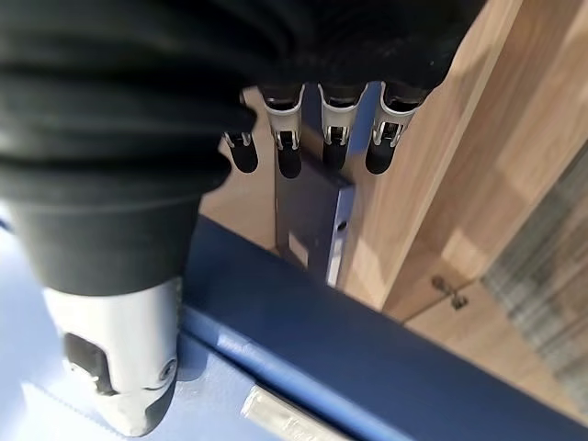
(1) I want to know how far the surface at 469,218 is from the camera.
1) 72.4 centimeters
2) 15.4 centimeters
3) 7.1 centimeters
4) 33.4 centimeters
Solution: 1) 72.4 centimeters
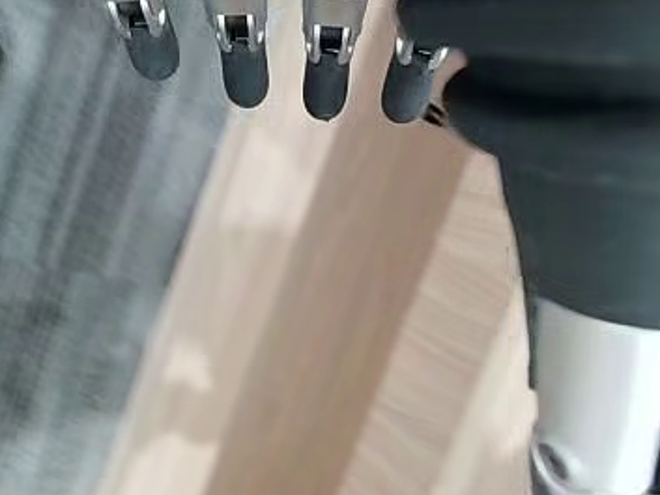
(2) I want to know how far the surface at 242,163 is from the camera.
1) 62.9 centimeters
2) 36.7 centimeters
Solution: 1) 62.9 centimeters
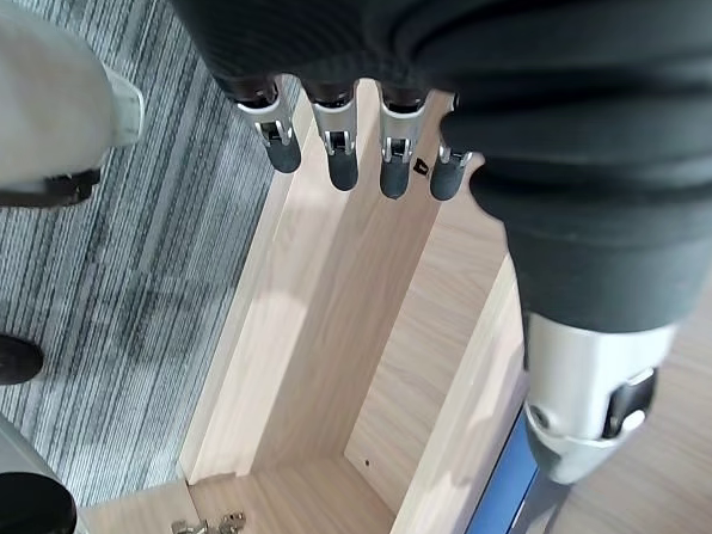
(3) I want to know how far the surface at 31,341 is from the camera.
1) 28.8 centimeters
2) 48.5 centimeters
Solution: 2) 48.5 centimeters
